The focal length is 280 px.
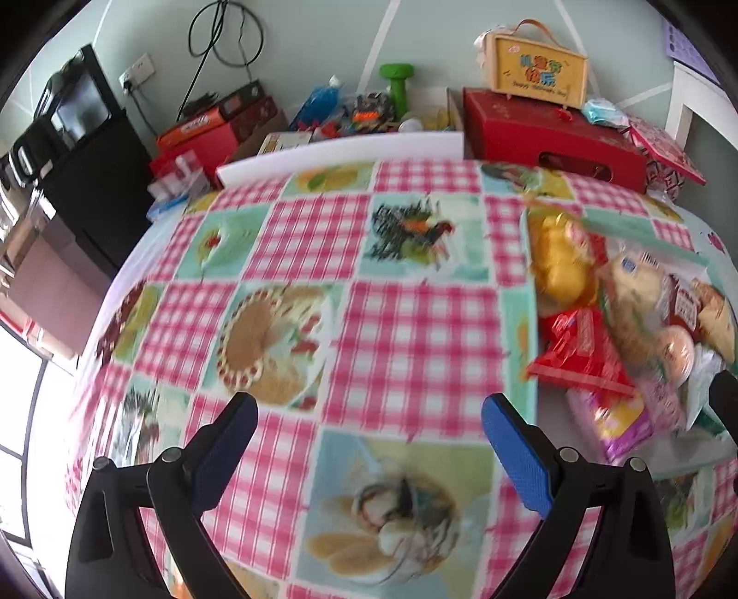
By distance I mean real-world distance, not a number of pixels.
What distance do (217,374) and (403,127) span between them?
0.431 metres

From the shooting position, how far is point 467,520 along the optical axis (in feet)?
0.443

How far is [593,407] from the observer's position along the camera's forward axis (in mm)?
128

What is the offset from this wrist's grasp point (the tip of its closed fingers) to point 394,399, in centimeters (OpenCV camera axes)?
(1.8, 2.2, 5.7)

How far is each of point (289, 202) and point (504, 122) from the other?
1.105ft

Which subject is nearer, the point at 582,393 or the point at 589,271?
the point at 582,393

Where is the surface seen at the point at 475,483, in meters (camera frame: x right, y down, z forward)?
(0.068, 0.105, 0.147)

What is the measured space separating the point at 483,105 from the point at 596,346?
18.01 inches

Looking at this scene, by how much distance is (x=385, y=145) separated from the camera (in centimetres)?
33.9

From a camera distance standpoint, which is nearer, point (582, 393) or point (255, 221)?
point (582, 393)

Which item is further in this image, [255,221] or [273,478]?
[255,221]

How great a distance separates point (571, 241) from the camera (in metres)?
0.163

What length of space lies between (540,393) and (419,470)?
0.097 meters

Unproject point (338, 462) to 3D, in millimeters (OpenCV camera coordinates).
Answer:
(-20, 96, 170)

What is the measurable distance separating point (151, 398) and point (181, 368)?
5.3 cm

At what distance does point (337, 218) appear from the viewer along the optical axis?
29.6 cm

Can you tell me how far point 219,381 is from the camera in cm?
21.7

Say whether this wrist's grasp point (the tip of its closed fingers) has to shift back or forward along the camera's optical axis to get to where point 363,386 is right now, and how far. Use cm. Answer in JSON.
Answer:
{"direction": "forward", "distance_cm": 6.6}

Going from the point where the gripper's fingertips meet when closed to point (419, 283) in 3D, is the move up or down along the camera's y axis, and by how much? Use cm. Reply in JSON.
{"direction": "up", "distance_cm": 6.3}

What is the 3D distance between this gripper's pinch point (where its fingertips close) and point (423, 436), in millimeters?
69

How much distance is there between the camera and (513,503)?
134 mm

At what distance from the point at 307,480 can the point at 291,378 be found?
0.078m

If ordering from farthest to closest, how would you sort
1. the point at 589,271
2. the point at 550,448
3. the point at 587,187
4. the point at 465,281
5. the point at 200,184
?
the point at 200,184 → the point at 587,187 → the point at 465,281 → the point at 589,271 → the point at 550,448

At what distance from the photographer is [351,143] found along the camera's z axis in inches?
13.59

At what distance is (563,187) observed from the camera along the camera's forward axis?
0.844 ft

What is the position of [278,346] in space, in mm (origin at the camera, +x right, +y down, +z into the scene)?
(-73, 24, 225)

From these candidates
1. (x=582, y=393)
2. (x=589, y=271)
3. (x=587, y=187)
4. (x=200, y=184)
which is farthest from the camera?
(x=200, y=184)
